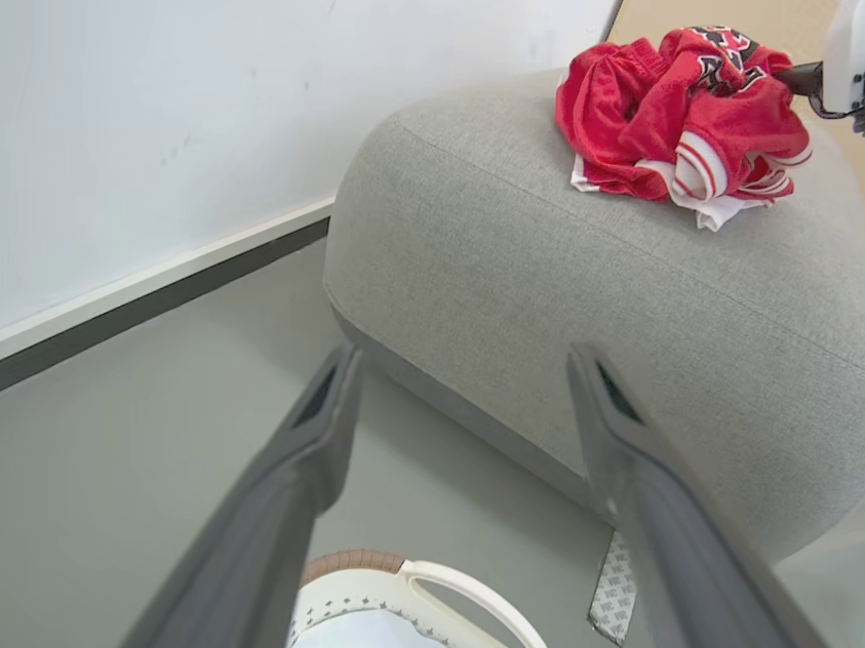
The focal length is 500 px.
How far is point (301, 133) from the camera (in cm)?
69.3
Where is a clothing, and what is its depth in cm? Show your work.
Position in the image: (680, 120)
Opposite edges: (575, 151), (793, 112)
Apparent size = √((793 − 575)² + (151 − 112)²) = 221 px
Real size ≈ 16.8 cm
Depth = focal length × real size / apparent size = 500 × 16.8 / 221 = 38.0 cm
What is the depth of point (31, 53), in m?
0.381
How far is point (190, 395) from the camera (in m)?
0.566
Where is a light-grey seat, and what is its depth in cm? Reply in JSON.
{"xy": [617, 274], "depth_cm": 40.6}
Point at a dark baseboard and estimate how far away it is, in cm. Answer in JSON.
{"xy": [54, 347], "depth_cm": 52.8}
